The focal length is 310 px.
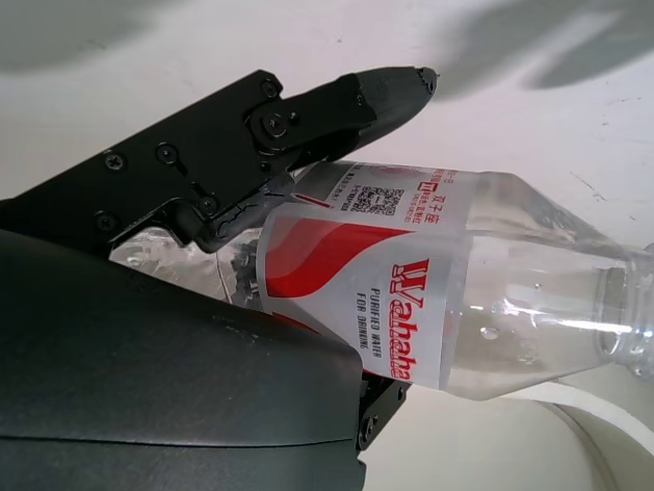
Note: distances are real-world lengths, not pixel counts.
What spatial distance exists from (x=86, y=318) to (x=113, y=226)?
0.026 metres

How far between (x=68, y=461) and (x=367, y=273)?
2.60 inches

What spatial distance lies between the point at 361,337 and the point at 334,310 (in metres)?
0.011

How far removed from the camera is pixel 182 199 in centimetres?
7.0

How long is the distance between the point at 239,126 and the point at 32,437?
2.72 inches

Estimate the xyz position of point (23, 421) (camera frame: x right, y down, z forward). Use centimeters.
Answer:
(-3.9, 2.3, 3.7)

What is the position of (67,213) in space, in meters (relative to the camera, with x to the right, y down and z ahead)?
(-0.052, -0.006, 0.060)

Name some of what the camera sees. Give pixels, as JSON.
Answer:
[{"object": "bottle", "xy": [408, 307]}]

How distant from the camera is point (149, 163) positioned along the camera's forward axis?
0.067 metres

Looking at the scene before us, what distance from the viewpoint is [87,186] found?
62 mm

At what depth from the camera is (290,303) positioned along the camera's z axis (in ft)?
0.305

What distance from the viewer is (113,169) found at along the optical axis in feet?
0.210

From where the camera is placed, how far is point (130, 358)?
0.156ft

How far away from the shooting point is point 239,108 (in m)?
0.077

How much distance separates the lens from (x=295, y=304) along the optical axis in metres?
0.092
